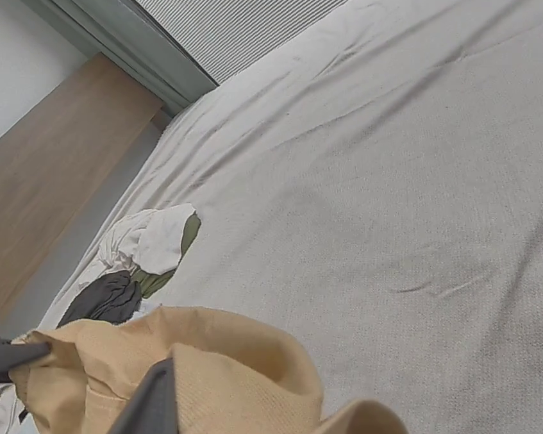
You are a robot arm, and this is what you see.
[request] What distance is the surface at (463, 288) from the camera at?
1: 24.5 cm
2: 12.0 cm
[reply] 1
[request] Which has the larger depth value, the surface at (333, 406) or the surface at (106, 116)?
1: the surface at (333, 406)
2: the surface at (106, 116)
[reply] 2
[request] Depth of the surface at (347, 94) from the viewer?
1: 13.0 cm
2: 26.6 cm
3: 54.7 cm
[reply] 3
